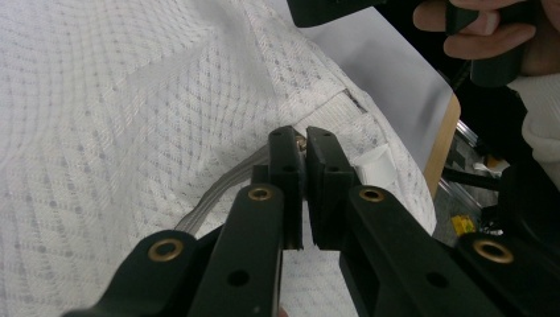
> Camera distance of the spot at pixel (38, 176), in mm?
about 123 millimetres
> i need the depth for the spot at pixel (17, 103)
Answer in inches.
about 5.2 inches
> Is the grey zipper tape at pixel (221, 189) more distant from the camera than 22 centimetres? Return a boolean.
false
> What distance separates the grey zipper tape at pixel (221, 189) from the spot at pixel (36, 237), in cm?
about 7.9 centimetres
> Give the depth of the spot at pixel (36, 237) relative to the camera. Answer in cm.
about 11.8 centimetres
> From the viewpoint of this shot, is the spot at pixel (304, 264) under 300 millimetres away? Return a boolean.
true
